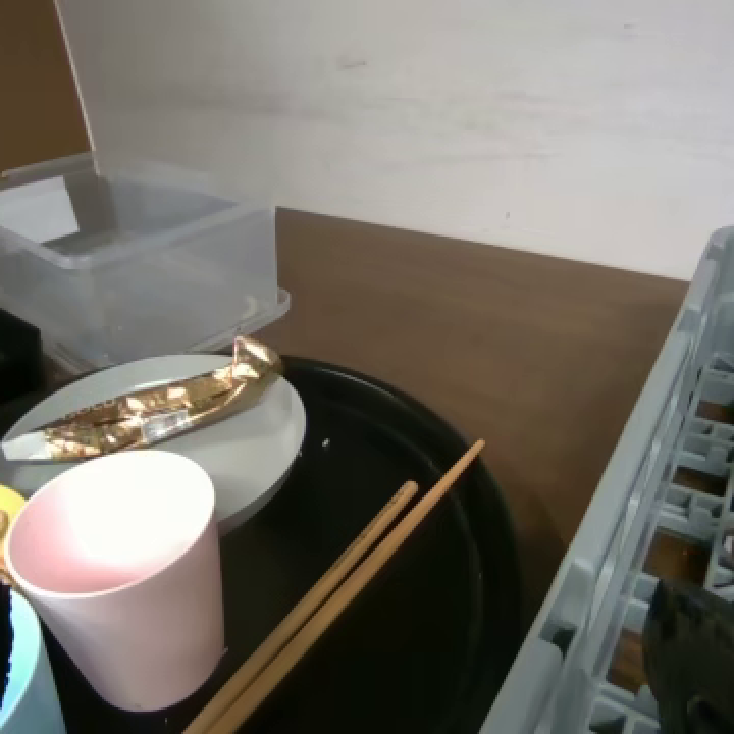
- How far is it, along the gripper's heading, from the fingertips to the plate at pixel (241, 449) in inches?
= 10.8
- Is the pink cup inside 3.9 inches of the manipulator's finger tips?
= Nope
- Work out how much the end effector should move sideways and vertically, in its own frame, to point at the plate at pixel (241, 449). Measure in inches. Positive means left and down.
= [+2.1, +5.6]
